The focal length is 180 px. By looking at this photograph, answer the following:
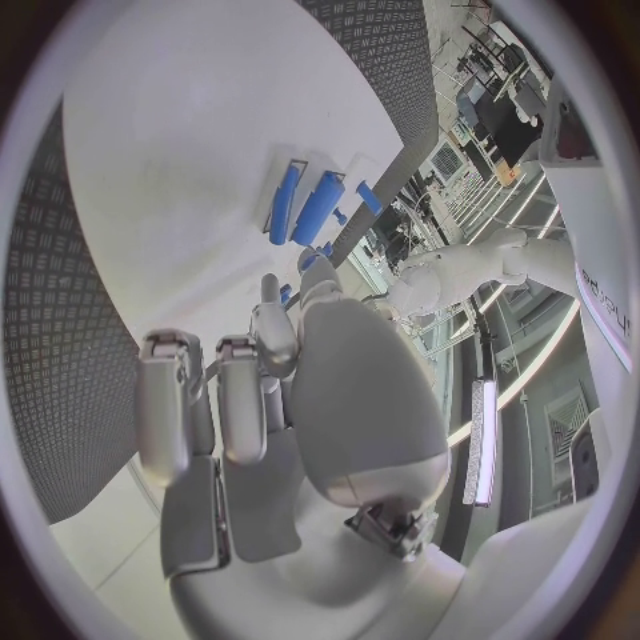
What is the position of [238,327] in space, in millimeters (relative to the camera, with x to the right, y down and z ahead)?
(-139, 11, 311)

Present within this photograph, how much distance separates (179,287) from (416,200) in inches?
33.33

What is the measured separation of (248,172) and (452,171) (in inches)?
110.96

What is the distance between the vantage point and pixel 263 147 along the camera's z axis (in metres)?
0.086

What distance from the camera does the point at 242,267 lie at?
17.5cm

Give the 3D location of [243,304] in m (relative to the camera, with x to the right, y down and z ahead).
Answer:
(-0.106, -0.018, 0.257)

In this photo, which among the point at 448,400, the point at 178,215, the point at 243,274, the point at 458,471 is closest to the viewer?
the point at 178,215

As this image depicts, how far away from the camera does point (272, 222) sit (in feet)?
0.416

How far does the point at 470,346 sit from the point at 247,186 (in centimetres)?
363.2

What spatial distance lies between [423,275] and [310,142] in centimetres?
31.2

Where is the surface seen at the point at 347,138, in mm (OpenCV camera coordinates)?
(30, -132, 130)

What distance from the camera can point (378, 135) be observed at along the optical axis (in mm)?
158

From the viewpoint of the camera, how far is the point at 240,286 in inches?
8.06

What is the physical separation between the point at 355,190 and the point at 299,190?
151mm

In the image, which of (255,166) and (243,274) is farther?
(243,274)

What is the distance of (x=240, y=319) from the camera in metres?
0.294

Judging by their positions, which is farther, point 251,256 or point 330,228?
point 330,228

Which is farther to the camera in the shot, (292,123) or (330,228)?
(330,228)

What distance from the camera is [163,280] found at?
97 mm

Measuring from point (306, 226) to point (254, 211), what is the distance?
50 mm

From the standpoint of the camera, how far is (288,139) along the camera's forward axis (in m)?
0.094

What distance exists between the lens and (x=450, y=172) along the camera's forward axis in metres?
1.652

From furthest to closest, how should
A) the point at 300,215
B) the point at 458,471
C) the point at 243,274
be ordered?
the point at 458,471, the point at 243,274, the point at 300,215
